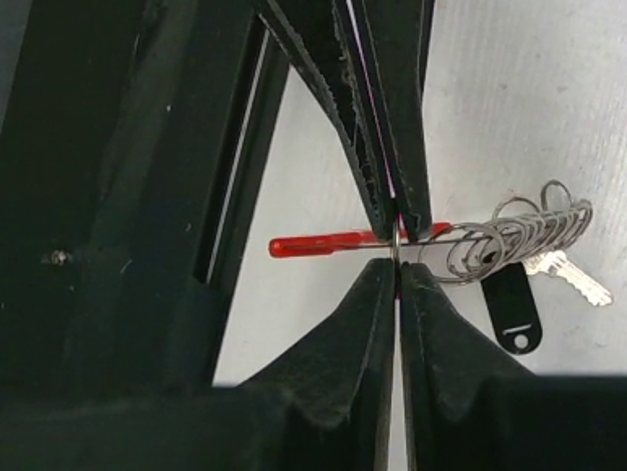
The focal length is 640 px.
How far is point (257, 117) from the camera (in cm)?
33.1
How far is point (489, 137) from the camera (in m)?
0.30
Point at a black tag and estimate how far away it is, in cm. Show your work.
Pixel: (505, 288)
Endpoints: (501, 270), (524, 353)
Size in the image = √((524 - 501)² + (353 - 270)²) = 86 px
True size ≈ 4.0 cm
Depth = focal length × true size / size in the image = 640 × 4.0 / 86 = 29.8 cm
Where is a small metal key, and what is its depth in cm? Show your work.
Pixel: (553, 263)
Endpoints: (533, 256), (611, 294)
Size in the image = √((611 - 533)² + (294 - 256)²) = 87 px
True size ≈ 3.8 cm
Depth = focal length × true size / size in the image = 640 × 3.8 / 87 = 28.0 cm
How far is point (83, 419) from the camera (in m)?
0.03
